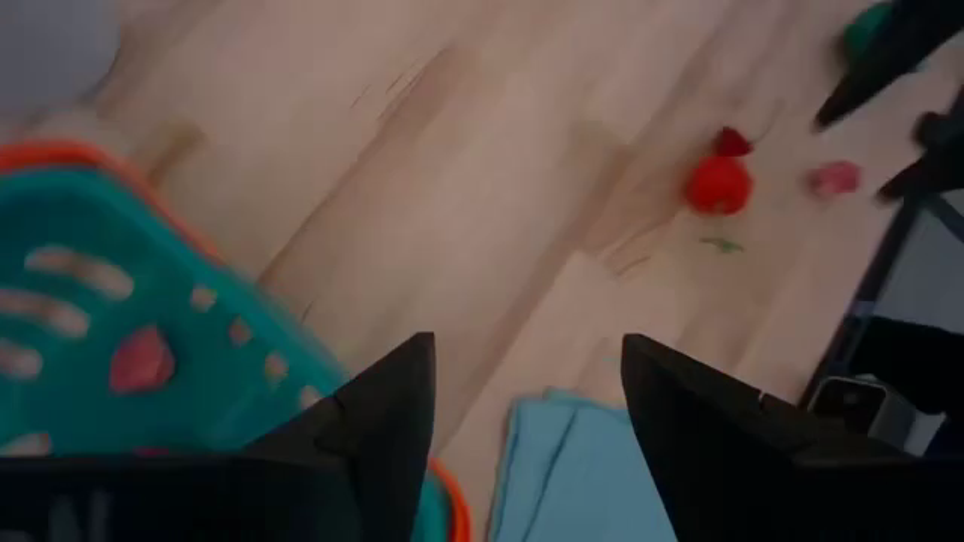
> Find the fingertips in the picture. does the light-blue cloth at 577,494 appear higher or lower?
Lower.
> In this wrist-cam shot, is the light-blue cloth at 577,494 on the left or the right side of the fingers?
right
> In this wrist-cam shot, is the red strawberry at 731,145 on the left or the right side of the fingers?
right
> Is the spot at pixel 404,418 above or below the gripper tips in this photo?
Below.
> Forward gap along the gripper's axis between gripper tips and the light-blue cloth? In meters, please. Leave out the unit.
0.128
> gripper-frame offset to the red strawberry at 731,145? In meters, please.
0.154 to the right, then 0.027 up, then 0.240 forward
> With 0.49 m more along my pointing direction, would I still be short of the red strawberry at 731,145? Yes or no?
No.
